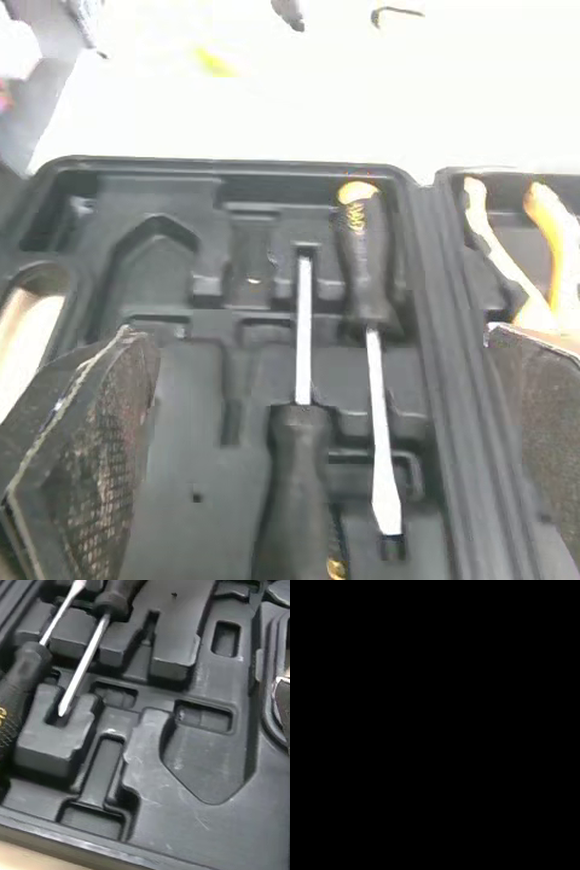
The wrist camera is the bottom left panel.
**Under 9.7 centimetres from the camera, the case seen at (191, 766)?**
No

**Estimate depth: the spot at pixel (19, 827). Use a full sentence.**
Measured from the camera, the spot at pixel (19, 827) is 15 centimetres away.

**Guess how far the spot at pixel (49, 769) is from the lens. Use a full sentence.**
The spot at pixel (49, 769) lies at roughly 17 centimetres from the camera.

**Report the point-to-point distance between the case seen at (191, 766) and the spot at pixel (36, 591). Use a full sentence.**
As the crow flies, the case seen at (191, 766) to the spot at pixel (36, 591) is 14 centimetres.

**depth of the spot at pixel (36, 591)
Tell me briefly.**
The depth of the spot at pixel (36, 591) is 23 centimetres.

